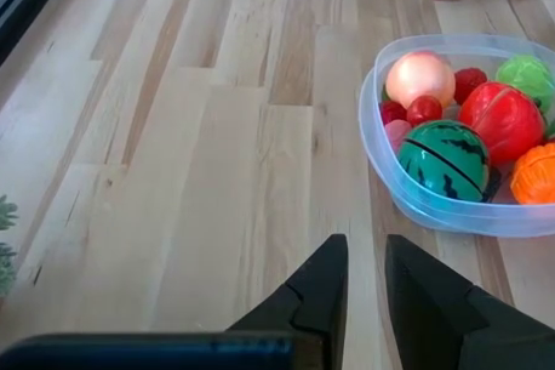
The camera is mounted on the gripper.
In camera directions, the pink-orange ball @ <422, 75> must be moved to the light green ball @ <524, 73> by 7.8 centimeters right, 0.4 centimeters up and 0.6 centimeters forward.
Vertical direction of the dark green striped melon ball @ <444, 153> from the pink-orange ball @ <422, 75> in the frame: down
